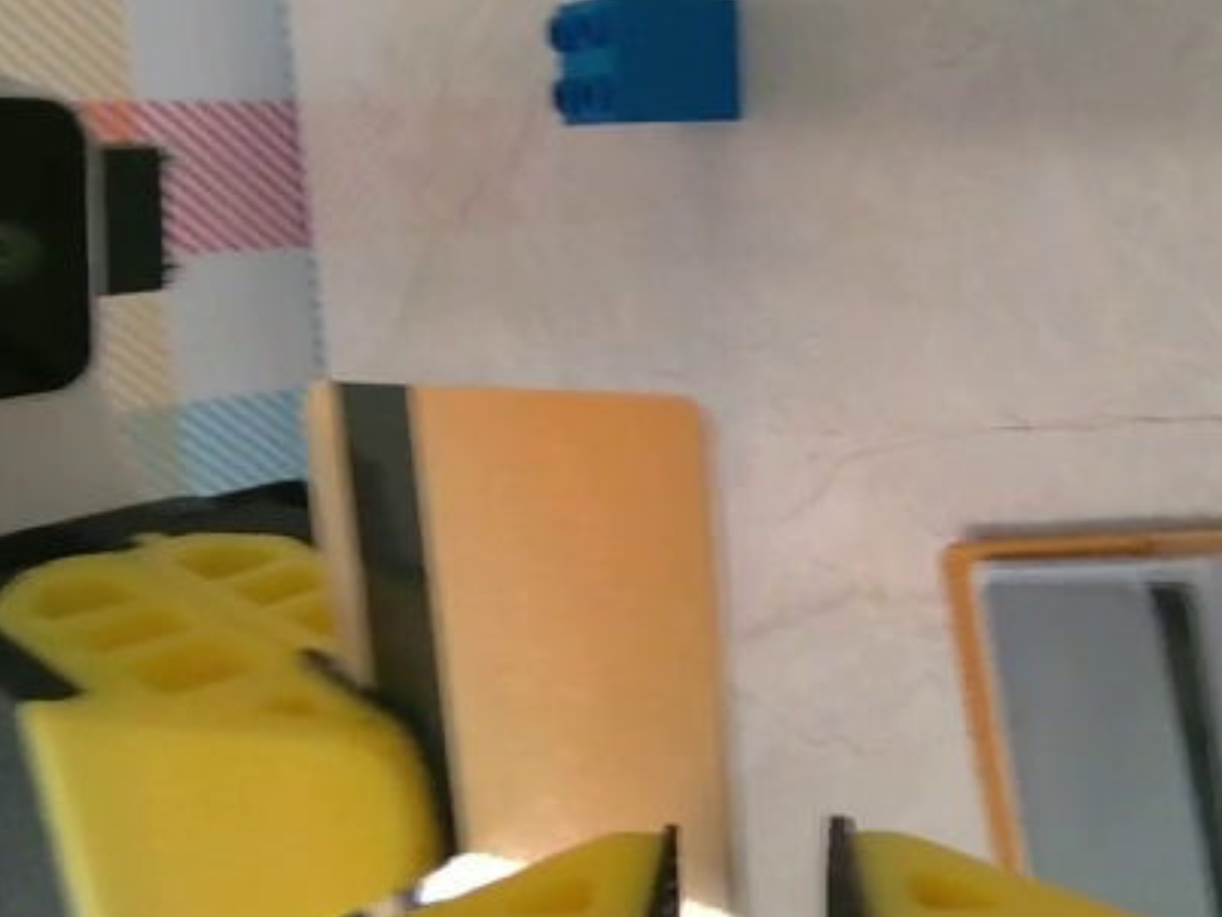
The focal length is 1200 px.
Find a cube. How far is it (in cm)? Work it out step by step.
Position in the image: (647, 53)
Edge pixels: (556, 57), (738, 57)
Span in pixels = 738 − 556 = 182 px
Actual span ≈ 4.9 cm
Distance from the camera = focal length × actual span / span in pixels = 1200 × 4.9 / 182 = 32.3 cm
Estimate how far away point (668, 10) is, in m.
0.305
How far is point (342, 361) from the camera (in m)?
0.673
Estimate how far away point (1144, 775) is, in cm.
23.3
